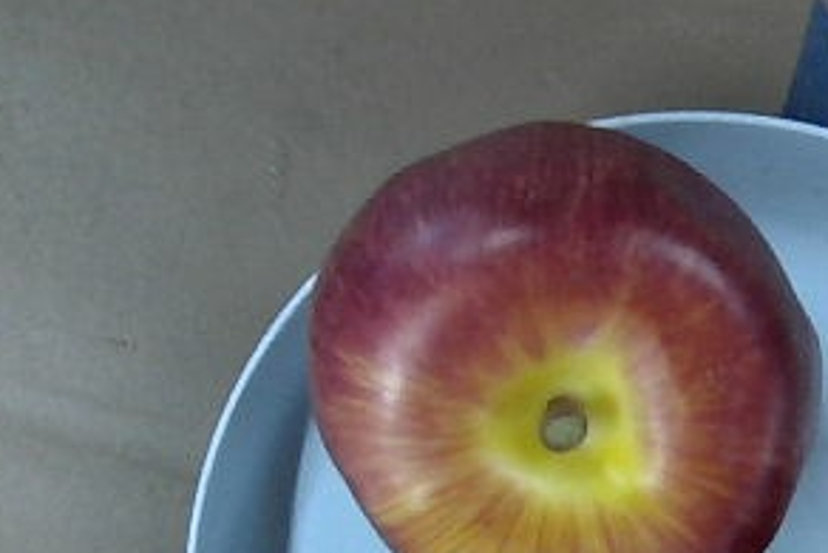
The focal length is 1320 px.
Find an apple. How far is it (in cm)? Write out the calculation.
Position in the image: (565, 361)
Edges: (353, 490), (779, 266)
Span in the image = sqrt((779 - 353)^2 + (490 - 266)^2) = 481 px
Physical span: about 6.8 cm
Distance = focal length * physical span / span in the image = 1320 * 6.8 / 481 = 18.7 cm
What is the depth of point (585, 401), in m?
0.18
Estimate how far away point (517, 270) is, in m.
0.18
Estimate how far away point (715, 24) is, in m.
0.24
